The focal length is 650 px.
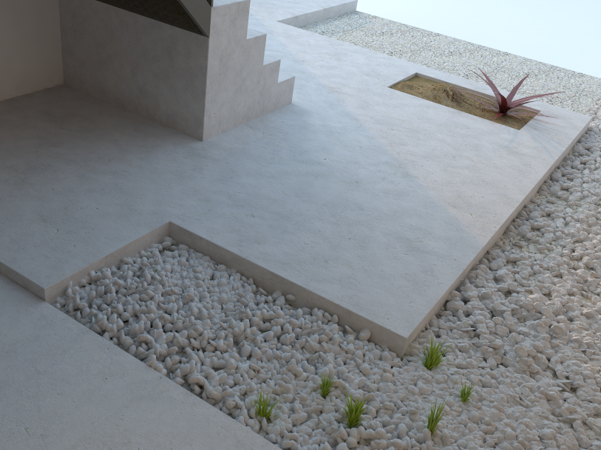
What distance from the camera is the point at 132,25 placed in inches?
145

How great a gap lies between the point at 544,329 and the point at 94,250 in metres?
1.92

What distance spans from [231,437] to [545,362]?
4.36ft

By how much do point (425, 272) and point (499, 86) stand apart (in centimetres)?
340

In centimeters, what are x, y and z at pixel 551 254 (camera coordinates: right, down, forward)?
(127, 15, 335)

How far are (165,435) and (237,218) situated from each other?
50.5 inches

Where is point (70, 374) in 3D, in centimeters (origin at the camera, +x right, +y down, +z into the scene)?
(-78, 50, 214)

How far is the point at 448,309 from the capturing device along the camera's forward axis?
9.33 feet

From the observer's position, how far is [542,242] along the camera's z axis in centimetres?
346

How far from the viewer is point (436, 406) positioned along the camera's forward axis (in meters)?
2.29

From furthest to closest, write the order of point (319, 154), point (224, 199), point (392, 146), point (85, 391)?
point (392, 146) → point (319, 154) → point (224, 199) → point (85, 391)

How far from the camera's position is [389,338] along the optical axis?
2.52 metres

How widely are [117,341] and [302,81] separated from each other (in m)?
2.96

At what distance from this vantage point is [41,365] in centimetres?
216

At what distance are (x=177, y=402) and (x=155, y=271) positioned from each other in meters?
0.78

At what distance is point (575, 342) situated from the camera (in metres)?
2.74

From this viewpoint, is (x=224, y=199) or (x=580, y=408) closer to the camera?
(x=580, y=408)

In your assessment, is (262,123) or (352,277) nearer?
(352,277)

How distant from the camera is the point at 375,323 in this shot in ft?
8.31

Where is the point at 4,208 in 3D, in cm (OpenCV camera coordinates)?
(-131, -8, 285)

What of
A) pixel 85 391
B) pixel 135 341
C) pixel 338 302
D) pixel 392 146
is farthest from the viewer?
pixel 392 146

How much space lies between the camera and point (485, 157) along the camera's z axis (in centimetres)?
410

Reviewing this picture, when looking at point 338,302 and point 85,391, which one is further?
point 338,302
